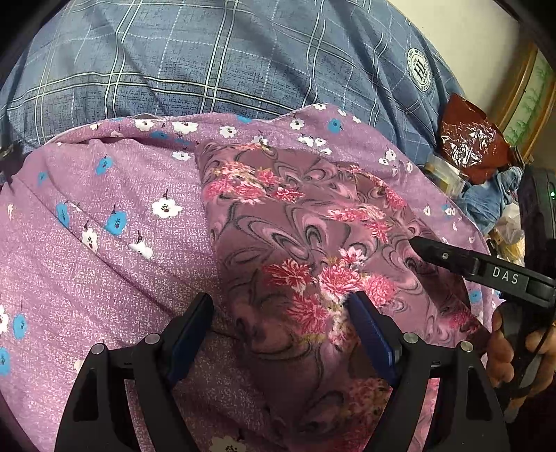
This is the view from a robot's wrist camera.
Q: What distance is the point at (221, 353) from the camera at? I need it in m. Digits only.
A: 0.101
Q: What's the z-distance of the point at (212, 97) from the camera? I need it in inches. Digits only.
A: 9.5
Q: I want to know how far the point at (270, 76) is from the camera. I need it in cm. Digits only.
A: 25.1
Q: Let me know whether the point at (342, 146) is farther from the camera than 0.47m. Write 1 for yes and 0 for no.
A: 0
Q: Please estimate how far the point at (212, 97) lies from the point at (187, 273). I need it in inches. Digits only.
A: 9.7
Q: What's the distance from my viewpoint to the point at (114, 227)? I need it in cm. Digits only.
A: 12.5
